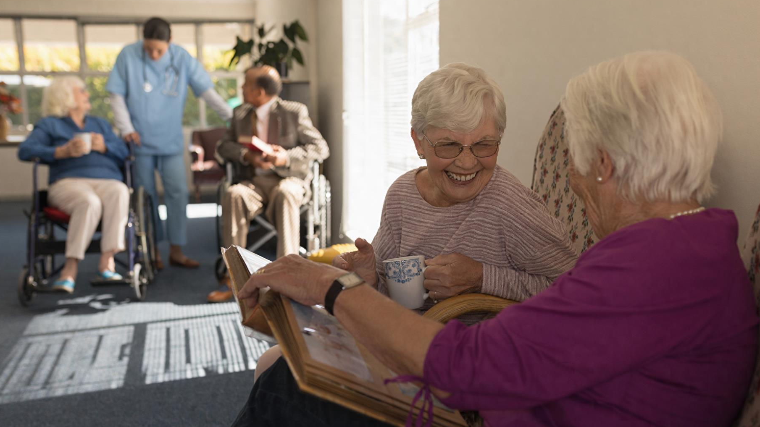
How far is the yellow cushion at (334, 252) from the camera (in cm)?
338.1
